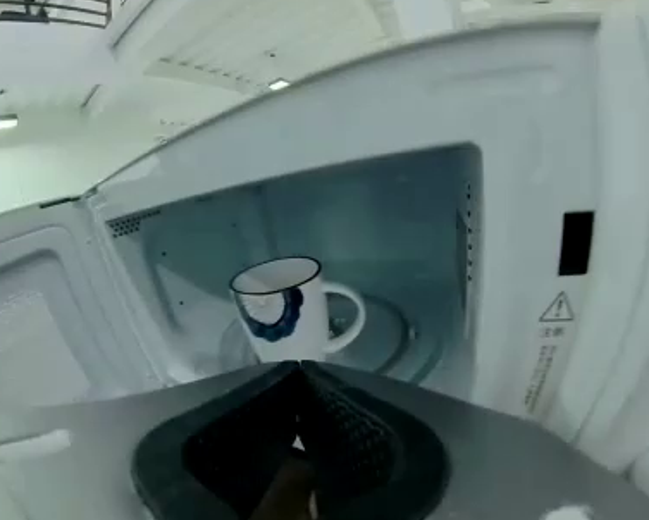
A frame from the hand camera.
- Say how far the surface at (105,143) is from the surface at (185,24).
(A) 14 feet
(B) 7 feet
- (B) 7 feet
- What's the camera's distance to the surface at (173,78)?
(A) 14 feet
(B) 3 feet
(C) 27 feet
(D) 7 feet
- (D) 7 feet
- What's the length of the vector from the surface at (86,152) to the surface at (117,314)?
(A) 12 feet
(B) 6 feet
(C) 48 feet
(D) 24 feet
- (A) 12 feet
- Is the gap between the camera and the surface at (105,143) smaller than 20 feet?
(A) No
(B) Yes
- (B) Yes
